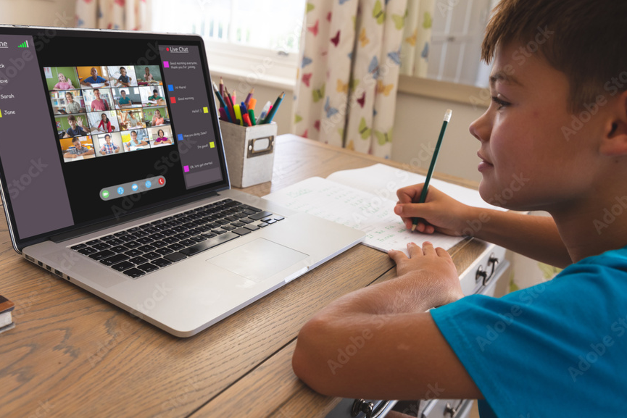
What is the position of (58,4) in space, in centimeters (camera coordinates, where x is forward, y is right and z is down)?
(258, -134, -107)

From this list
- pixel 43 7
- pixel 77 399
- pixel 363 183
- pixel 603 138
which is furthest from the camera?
pixel 43 7

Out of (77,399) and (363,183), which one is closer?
(77,399)

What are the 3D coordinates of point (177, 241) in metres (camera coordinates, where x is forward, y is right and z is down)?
(0.69, -0.19, 0.05)

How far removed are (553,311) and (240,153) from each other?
2.17 feet

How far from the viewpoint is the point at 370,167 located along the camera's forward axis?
4.10 feet

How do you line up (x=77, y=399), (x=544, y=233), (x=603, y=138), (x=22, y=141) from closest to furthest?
1. (x=77, y=399)
2. (x=603, y=138)
3. (x=22, y=141)
4. (x=544, y=233)

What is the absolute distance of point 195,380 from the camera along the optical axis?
0.46 meters

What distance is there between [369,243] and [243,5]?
2.18 m

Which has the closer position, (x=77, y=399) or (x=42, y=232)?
(x=77, y=399)

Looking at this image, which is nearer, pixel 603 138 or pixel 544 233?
pixel 603 138

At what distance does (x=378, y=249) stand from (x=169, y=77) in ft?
1.45

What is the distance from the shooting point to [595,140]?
519 mm

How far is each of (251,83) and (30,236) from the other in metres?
1.96

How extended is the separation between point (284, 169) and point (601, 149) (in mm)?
737

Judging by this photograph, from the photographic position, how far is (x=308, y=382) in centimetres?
48

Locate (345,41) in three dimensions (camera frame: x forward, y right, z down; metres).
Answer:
(1.91, 0.12, -0.65)

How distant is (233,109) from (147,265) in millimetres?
449

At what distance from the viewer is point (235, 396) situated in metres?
0.45

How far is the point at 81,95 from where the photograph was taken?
0.69 meters

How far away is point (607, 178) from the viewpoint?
0.54m

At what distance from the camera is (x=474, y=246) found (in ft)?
2.87

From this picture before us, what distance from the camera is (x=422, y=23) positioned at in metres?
1.89
